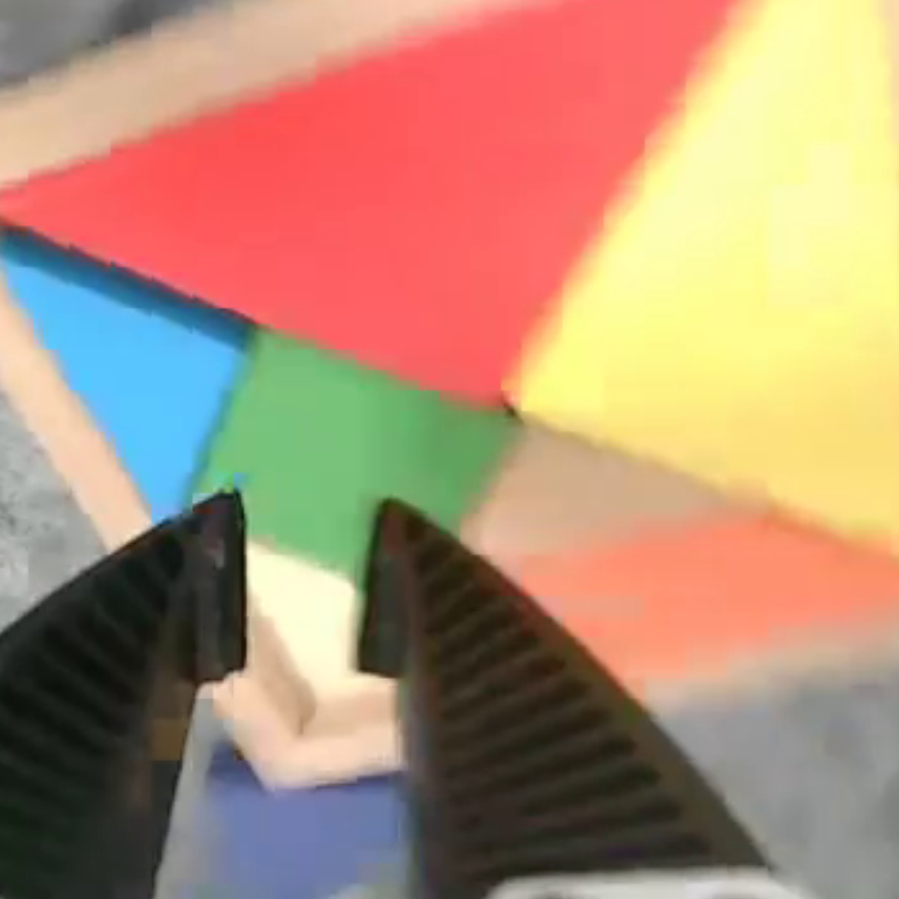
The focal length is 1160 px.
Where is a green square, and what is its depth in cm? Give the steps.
Pixel: (327, 450)
Opposite edges: (223, 424), (469, 508)
Apparent span = √((469 − 223)² + (508 − 424)²) = 260 px
Actual span ≈ 3.6 cm
Distance from the camera = focal length × actual span / apparent span = 1160 × 3.6 / 260 = 16.1 cm
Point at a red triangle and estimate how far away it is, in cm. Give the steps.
Pixel: (394, 206)
Opposite edges: (384, 52), (501, 379)
Apparent span = √((501 − 384)² + (379 − 52)²) = 347 px
Actual span ≈ 4.5 cm
Distance from the camera = focal length × actual span / apparent span = 1160 × 4.5 / 347 = 15.0 cm
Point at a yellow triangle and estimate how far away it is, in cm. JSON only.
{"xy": [766, 283], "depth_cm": 14.3}
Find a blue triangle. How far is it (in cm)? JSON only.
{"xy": [122, 373], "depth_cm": 15.9}
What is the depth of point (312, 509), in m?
0.163
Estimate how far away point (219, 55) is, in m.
0.134
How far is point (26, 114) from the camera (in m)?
0.140
